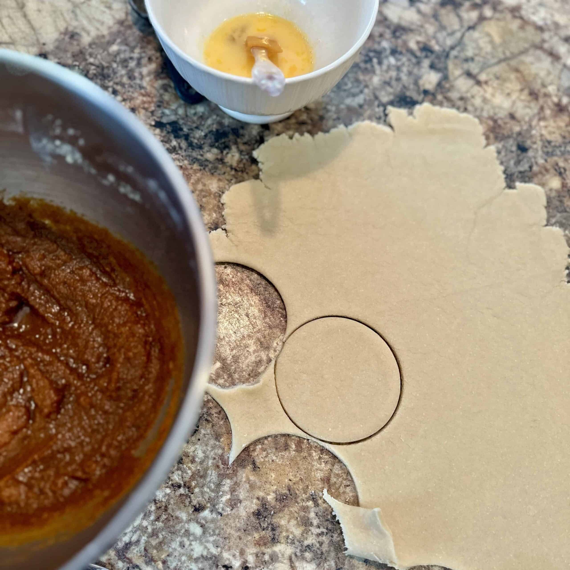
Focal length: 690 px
- Quick check: width of the circular dough cutout in inches? Answer in JSON.
- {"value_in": 3.9}
- how wide the dough scrap at (363, 532) is in inches? Answer in JSON.
- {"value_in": 1.6}
- What depth does the camera see the bowl base at in inches? Answer in JSON.
- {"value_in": 23.9}
- Could you estimate how far the circular dough cutout is from the camera in inches? Answer in JSON.
- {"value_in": 22.3}
